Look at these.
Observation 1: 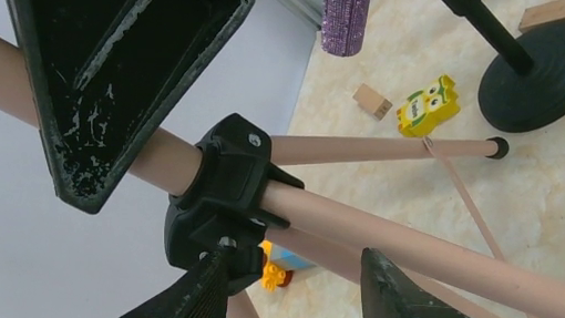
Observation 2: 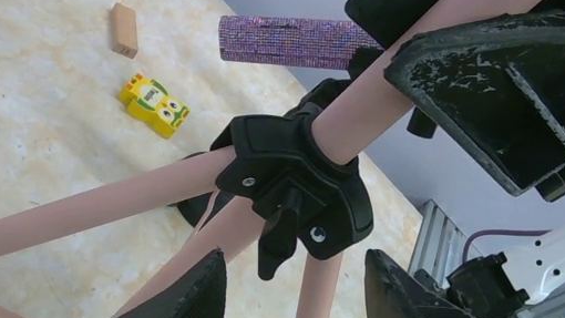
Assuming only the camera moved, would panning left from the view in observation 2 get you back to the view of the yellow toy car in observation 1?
yes
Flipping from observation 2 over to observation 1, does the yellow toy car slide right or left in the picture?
right
